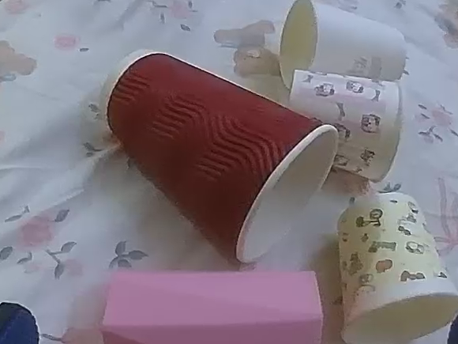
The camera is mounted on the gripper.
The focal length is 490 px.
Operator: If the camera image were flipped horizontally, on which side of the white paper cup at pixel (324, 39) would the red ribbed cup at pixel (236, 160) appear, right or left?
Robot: Right.
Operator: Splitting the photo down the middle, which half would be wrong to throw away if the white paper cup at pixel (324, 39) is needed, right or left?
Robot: Right.
